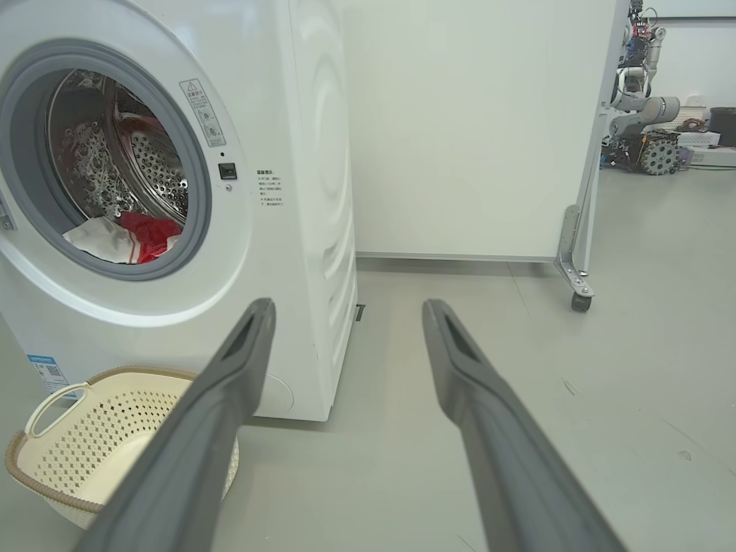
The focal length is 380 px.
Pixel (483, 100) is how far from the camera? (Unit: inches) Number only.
37.1
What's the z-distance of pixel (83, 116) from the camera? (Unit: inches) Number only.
26.2
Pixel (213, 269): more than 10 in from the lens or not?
yes
